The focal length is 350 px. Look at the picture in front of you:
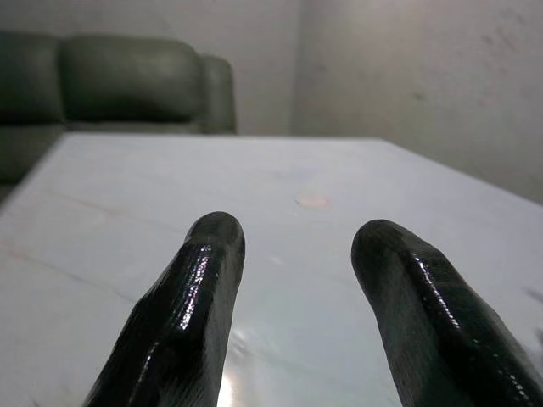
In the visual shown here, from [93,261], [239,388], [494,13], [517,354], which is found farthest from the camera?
[494,13]

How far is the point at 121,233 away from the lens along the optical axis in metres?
0.395

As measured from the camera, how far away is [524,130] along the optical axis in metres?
0.816

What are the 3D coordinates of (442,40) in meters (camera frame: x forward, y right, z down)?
(0.926, 0.447, -0.436)

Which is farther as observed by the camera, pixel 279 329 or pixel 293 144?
pixel 293 144

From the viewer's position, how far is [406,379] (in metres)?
0.072

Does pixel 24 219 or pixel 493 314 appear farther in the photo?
pixel 24 219

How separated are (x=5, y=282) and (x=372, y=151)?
0.765m

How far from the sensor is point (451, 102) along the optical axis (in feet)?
2.999

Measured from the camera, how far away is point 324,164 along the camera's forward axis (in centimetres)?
80.3

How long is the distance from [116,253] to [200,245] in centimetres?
32.4

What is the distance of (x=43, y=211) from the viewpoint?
42.6 centimetres

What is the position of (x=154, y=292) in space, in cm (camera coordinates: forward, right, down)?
(6.5, -2.3, 1.7)

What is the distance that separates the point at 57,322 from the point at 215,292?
0.267 metres

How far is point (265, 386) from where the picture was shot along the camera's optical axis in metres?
0.233

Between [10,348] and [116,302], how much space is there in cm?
7.4

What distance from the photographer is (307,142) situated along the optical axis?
902 millimetres

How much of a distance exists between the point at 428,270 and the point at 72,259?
36.1 centimetres

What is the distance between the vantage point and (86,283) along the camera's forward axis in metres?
0.310

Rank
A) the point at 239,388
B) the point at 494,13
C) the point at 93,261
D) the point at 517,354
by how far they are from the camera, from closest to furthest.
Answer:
the point at 517,354, the point at 239,388, the point at 93,261, the point at 494,13

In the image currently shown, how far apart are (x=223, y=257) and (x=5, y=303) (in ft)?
0.987

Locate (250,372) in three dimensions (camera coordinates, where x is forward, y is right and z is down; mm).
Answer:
(242, -18, 120)
